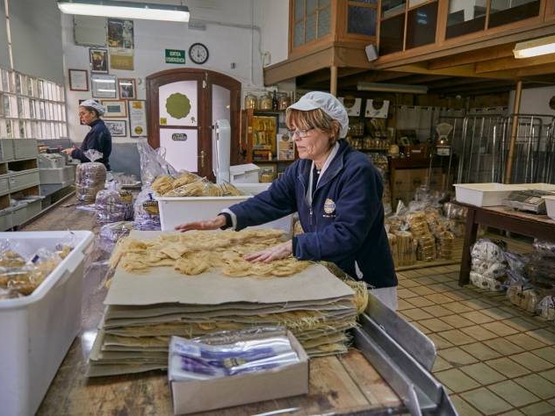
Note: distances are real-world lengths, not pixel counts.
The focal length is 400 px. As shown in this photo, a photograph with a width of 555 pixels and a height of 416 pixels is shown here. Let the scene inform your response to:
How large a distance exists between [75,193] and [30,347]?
3.06 m

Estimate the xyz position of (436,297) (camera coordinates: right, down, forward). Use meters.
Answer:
(1.54, 0.87, 3.89)

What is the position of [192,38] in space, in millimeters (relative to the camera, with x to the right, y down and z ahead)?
(-1488, -2978, 6882)

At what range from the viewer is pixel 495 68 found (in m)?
4.95

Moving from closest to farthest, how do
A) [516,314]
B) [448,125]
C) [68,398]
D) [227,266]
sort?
[68,398]
[227,266]
[516,314]
[448,125]

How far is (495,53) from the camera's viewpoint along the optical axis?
4.32 m

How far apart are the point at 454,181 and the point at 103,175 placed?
756 centimetres

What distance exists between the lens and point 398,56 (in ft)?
15.9

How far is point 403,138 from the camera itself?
27.4 ft

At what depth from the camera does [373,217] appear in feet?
4.64

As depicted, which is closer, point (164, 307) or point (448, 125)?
point (164, 307)

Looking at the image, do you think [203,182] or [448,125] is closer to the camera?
[203,182]

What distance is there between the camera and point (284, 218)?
2.22m

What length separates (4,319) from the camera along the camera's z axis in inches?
25.1

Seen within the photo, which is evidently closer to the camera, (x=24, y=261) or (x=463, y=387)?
(x=24, y=261)

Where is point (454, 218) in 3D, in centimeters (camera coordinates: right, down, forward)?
(290, 17, 658)

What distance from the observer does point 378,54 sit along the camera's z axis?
17.0ft

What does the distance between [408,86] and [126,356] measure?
742 cm

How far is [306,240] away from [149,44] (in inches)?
259

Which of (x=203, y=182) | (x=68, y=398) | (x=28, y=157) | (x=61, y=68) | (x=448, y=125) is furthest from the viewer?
(x=448, y=125)

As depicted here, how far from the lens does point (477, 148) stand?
7.72m

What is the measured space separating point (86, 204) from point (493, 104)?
8.05m

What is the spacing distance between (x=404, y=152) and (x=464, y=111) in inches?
78.8
